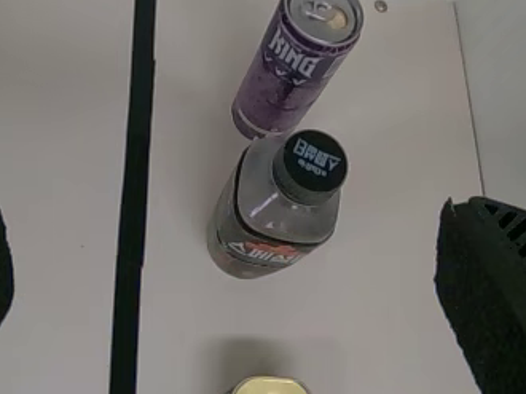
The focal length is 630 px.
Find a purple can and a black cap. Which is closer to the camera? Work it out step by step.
Purple can: pixel (316, 26), depth ≈ 40.1 cm
Black cap: pixel (311, 166), depth ≈ 34.7 cm
Compare the depths: 34.7 < 40.1
Answer: black cap
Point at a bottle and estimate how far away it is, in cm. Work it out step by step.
Pixel: (276, 211)
Opposite edges: (226, 184), (333, 225)
Size in the image = sqrt((333 - 226)^2 + (225 - 184)^2) = 115 px
Physical size ≈ 7.1 cm
Distance = focal length * physical size / size in the image = 630 * 7.1 / 115 = 38.9 cm
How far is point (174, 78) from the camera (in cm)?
53.0
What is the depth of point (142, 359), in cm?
44.2
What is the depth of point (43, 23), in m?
0.516
